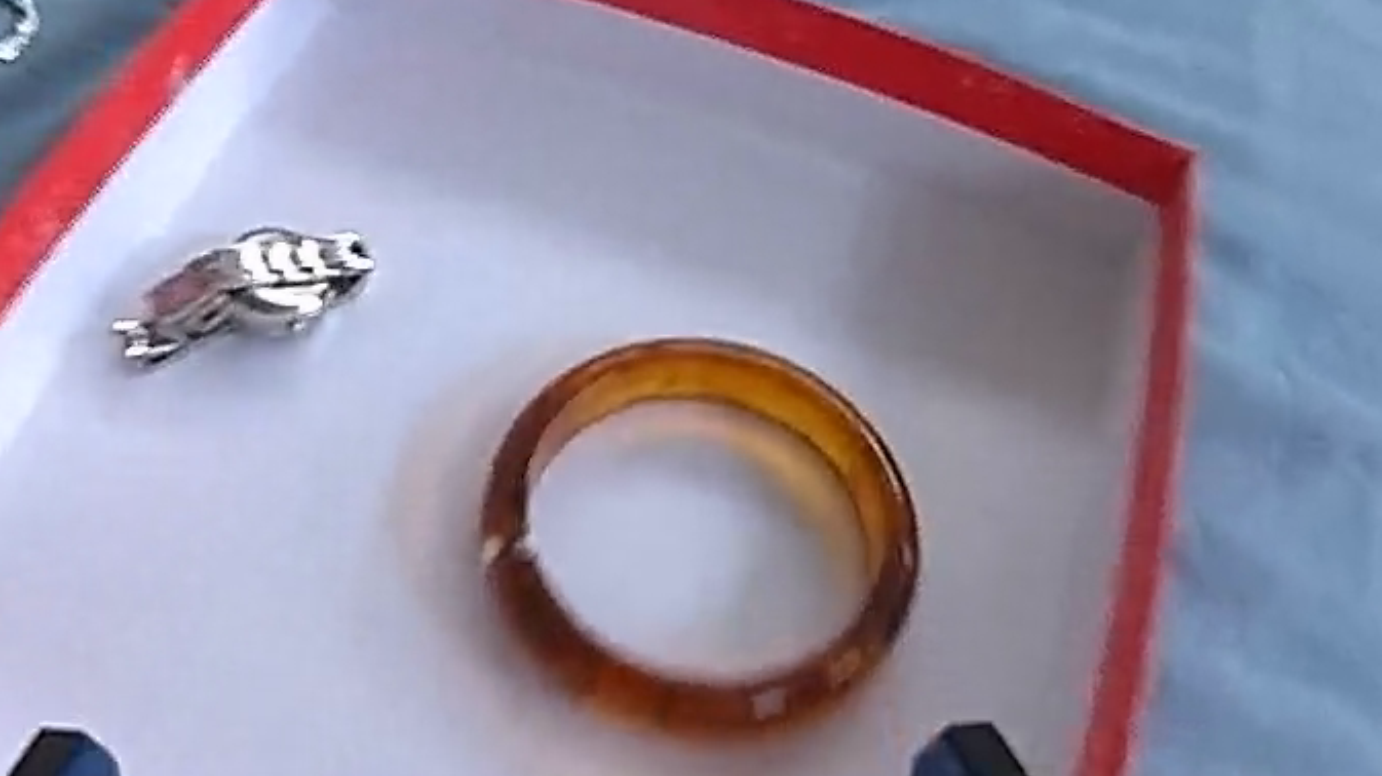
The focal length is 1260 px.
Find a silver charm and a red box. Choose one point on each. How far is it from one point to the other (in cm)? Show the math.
Silver charm: pixel (251, 290), depth ≈ 23.7 cm
Red box: pixel (1150, 337), depth ≈ 21.8 cm
Gap across the image ≈ 17.2 cm
Depth gap = 23.7 - 21.8 = 1.9 cm
Total distance = √(gap across the image² + depth gap²) = √(17.2² + 1.9²) = 17.3 cm
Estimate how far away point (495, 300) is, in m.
0.250
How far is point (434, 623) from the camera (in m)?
0.213
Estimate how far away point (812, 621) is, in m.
0.214
